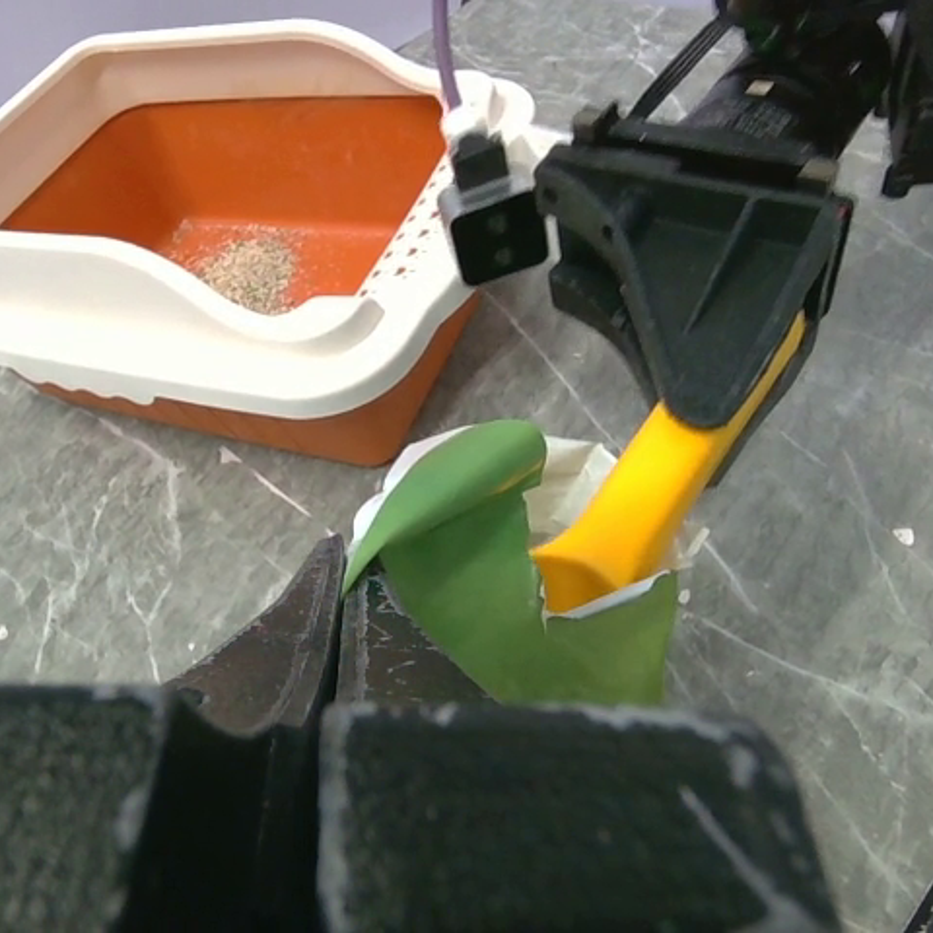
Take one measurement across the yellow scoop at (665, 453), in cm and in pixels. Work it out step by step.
Actual size ≈ 2.4 cm
Edges: (640, 431), (705, 487)
Size in the image = sqrt((705 - 640)^2 + (487 - 431)^2) = 86 px
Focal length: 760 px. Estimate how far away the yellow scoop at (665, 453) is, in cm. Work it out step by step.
Depth = focal length * actual size / size in the image = 760 * 2.4 / 86 = 21.2 cm
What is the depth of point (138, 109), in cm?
61.2
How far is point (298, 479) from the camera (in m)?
0.48
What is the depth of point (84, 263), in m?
0.39
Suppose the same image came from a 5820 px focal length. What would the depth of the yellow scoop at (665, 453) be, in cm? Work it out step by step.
Depth = focal length * actual size / size in the image = 5820 * 2.4 / 86 = 162.4 cm
